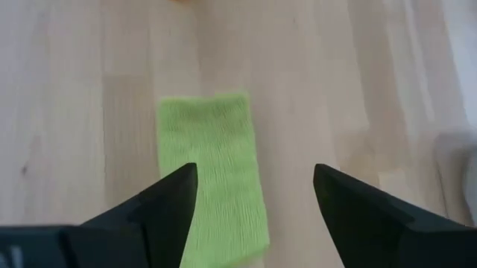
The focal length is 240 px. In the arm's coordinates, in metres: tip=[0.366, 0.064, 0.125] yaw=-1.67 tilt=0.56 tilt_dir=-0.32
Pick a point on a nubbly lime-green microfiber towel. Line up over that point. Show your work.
Nubbly lime-green microfiber towel: at (206, 135)
Spot straight below the gripper: (230, 176)
Offset right in the picture ≈ -0.025 m
Offset up in the picture ≈ 0.042 m
Picture right, in the arm's axes = (cos(yaw), sin(yaw)) = (cos(-1.67), sin(-1.67)) = (-0.099, -0.995)
Picture up, in the arm's axes = (-sin(yaw), cos(yaw)) = (0.995, -0.099)
Move = offset right × picture right + offset up × picture up = -0.025 × (-0.099, -0.995) + 0.042 × (0.995, -0.099) = (0.044, 0.021) m
New position = tip + move = (0.366, 0.064) + (0.044, 0.021) = (0.410, 0.085) m
Length of the move = √(0.044² + 0.021²) = 0.049 m
Lined up already (within 0.02 m)? 0.049 ≥ 0.02, so no
